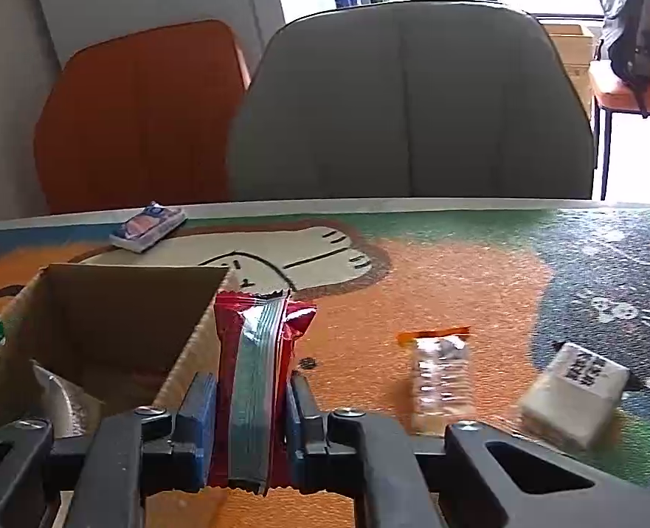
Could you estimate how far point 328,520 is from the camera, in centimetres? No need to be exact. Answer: Somewhere near 28 cm.
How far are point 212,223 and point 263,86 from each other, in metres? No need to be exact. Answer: Estimated: 0.23 m.
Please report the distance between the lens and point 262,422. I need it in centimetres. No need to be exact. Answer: 11 cm or so.
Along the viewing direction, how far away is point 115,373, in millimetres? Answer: About 377 mm from the camera.
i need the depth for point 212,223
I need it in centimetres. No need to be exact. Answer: About 57 cm from the camera.
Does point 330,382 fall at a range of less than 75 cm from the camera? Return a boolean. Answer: true
